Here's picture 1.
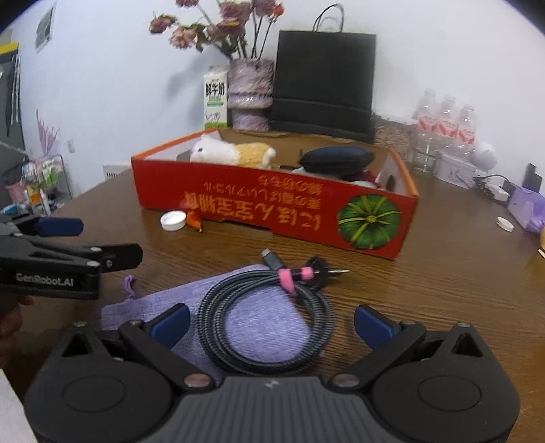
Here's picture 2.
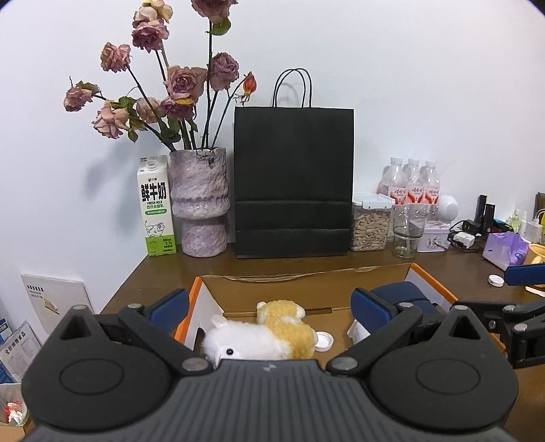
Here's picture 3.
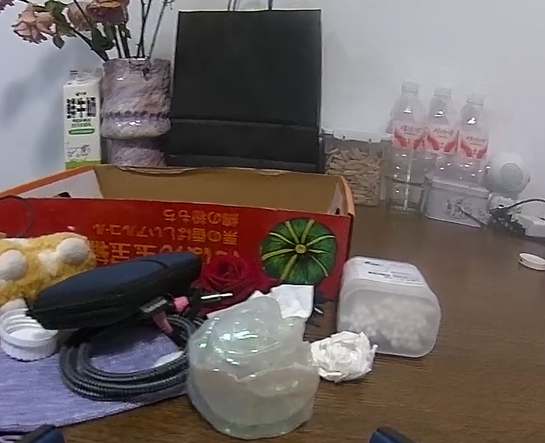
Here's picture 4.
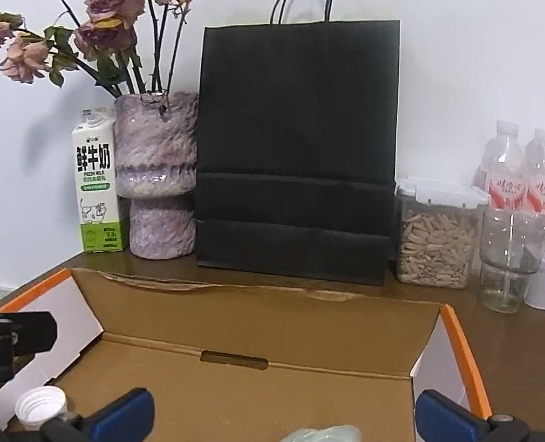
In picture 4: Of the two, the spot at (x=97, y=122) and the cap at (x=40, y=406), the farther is the spot at (x=97, y=122).
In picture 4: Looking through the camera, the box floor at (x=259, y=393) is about 28.0 cm away.
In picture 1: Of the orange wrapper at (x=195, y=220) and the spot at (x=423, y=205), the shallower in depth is the orange wrapper at (x=195, y=220).
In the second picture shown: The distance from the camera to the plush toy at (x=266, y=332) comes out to 24.6 cm.
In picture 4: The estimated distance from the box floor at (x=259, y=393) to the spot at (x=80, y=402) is 14.1 cm.
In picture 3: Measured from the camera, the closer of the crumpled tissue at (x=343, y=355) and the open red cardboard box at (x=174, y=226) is the crumpled tissue.
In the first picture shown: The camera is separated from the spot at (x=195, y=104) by 77.5 cm.
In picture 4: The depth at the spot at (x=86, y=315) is 33.9 cm.
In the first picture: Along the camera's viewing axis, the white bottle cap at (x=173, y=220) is 27.2 cm out.
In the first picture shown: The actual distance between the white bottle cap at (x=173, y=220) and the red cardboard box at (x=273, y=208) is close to 11.5 cm.
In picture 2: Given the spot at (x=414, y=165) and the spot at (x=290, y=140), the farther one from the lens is the spot at (x=414, y=165).
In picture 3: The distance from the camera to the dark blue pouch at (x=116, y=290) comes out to 25.1 cm.
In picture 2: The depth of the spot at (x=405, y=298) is 26.4 cm.
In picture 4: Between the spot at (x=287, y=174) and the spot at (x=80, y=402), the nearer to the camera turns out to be the spot at (x=80, y=402).
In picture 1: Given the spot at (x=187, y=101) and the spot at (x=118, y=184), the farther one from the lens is the spot at (x=187, y=101).
